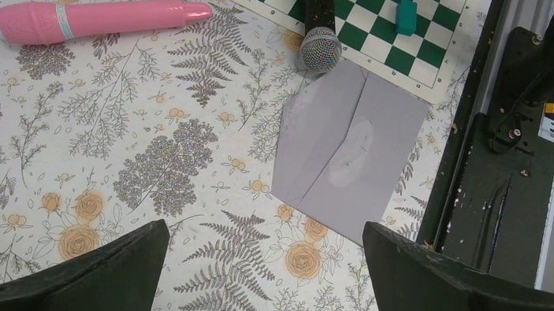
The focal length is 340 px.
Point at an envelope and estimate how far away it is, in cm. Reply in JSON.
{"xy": [352, 116], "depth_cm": 43.2}
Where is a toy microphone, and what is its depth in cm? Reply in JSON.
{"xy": [35, 22], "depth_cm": 37.0}
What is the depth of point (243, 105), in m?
0.417
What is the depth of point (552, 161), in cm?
45.0
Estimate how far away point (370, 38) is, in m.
0.471
